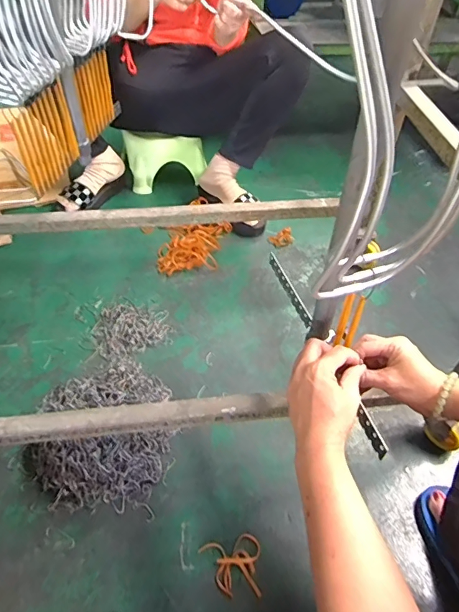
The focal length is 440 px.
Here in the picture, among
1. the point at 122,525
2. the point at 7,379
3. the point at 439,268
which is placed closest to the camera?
the point at 122,525

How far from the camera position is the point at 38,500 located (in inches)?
27.07

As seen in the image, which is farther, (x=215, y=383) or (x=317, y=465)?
(x=215, y=383)

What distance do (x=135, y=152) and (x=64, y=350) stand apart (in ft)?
1.946

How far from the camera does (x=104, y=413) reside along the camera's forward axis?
61.6cm

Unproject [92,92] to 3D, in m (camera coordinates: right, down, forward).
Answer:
(-0.259, -0.405, 0.842)

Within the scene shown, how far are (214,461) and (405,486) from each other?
0.325 metres

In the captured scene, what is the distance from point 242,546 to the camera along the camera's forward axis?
66.5cm

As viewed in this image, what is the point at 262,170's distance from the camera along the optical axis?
53.75 inches

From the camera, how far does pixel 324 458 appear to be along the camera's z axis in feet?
1.363

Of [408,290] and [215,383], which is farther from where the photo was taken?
[408,290]

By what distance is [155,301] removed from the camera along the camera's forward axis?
3.226 ft

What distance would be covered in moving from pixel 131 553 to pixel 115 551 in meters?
0.023

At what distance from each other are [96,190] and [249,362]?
622 mm

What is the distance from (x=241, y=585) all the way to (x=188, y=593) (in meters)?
0.076

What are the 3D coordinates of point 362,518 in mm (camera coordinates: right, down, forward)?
(115, 185, 386)

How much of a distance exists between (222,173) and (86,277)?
42.1 cm

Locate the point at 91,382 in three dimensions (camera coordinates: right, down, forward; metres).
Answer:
(-0.220, 0.123, 0.708)

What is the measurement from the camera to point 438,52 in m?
1.292

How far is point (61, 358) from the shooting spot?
871 mm

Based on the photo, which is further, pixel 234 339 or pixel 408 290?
pixel 408 290

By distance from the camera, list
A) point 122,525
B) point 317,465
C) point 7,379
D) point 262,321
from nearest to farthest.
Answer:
point 317,465
point 122,525
point 7,379
point 262,321

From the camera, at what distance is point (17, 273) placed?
104.2 cm
